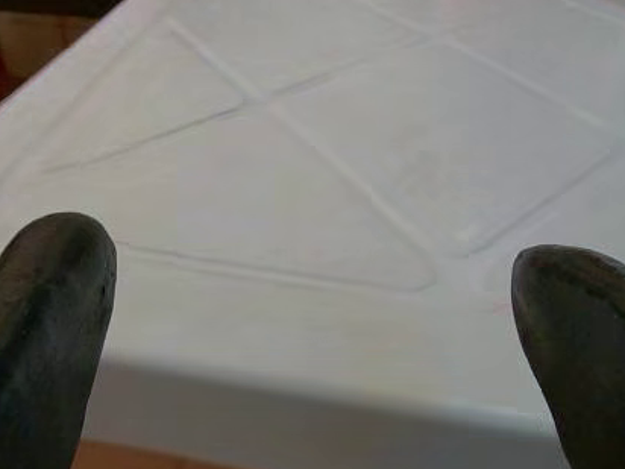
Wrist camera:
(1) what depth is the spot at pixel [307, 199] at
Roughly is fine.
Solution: Close to 19 cm.
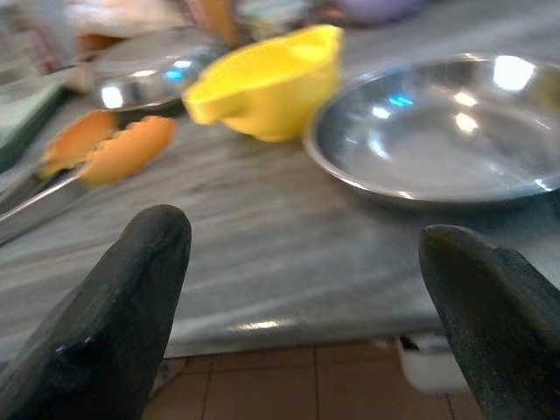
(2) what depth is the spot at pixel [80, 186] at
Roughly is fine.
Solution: Close to 28 cm.
